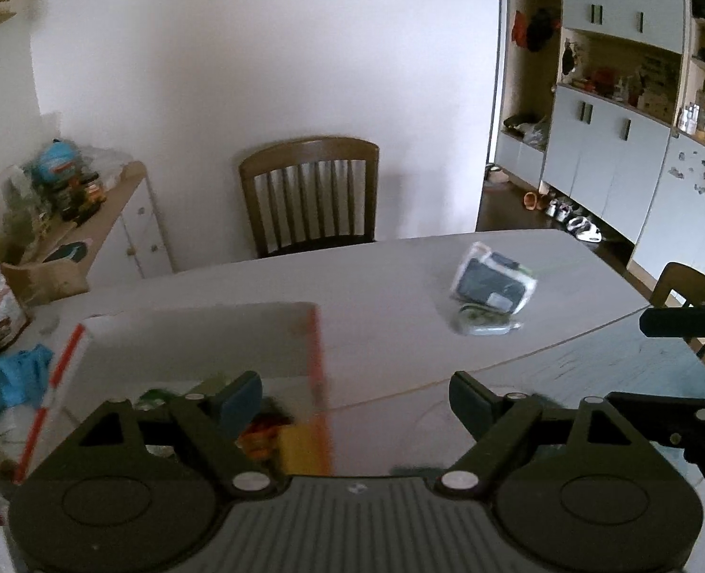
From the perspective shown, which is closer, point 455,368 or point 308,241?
point 455,368

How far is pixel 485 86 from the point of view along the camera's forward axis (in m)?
1.12

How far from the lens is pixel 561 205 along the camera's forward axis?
2.23m

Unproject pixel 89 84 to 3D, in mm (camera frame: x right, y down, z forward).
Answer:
(-810, -624, 732)

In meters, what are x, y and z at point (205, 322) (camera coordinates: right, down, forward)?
(-0.146, 0.035, 0.333)

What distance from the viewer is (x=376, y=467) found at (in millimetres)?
306

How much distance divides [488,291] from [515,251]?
18.0cm

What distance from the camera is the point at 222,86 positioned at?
0.90 meters

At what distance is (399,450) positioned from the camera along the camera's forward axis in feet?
1.05

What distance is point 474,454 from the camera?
0.225 ft

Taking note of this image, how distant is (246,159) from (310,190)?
0.809 feet

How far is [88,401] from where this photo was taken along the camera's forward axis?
0.970 feet

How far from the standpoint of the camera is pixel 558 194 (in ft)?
7.74

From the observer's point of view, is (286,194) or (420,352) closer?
(420,352)

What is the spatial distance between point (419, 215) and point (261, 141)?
684 millimetres

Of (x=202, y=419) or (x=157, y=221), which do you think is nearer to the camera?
(x=202, y=419)

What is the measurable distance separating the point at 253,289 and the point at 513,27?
3.05 m
